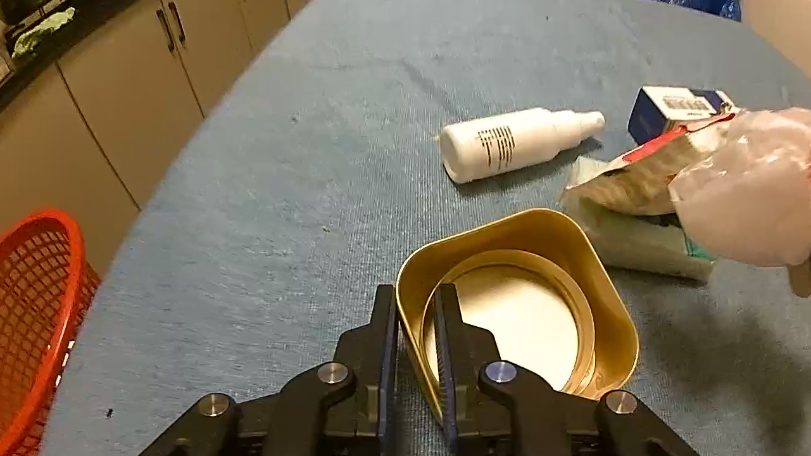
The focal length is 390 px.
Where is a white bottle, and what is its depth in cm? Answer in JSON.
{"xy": [487, 147], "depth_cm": 18.4}
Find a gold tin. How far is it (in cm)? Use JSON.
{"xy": [544, 232], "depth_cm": 12.5}
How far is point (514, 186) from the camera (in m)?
0.199
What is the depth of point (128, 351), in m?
0.134
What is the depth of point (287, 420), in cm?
6.3
